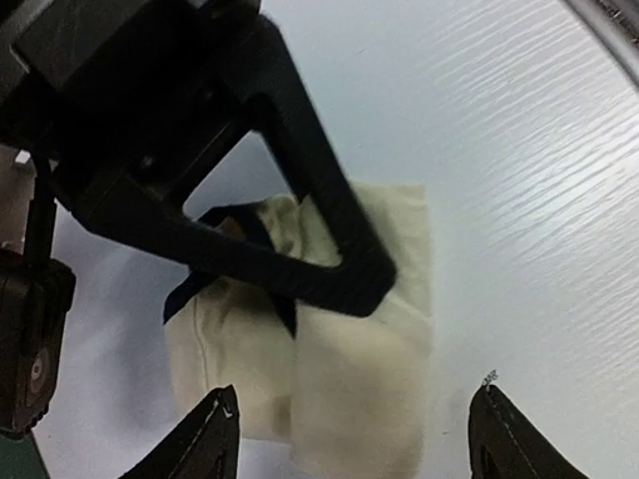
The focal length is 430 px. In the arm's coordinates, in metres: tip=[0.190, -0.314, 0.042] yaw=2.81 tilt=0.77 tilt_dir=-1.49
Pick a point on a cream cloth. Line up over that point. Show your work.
Cream cloth: pixel (337, 390)
Spot straight below the gripper: (383, 393)
Offset right in the picture ≈ -0.013 m
Offset up in the picture ≈ 0.000 m
Picture right, in the arm's axes = (cos(yaw), sin(yaw)) = (cos(2.81), sin(2.81)) = (-0.946, 0.326)
Picture up, in the arm's axes = (-sin(yaw), cos(yaw)) = (-0.326, -0.946)
Move = offset right · picture right + offset up · picture up = -0.013 · (-0.946, 0.326) + 0.000 · (-0.326, -0.946) = (0.012, -0.004) m
Target = tip + move = (0.190, -0.314) + (0.012, -0.004) = (0.202, -0.318) m
Distance to move = √(0.012² + (-0.004)²) = 0.013 m
Lined up already (within 0.02 m)? 0.013 < 0.02, so yes
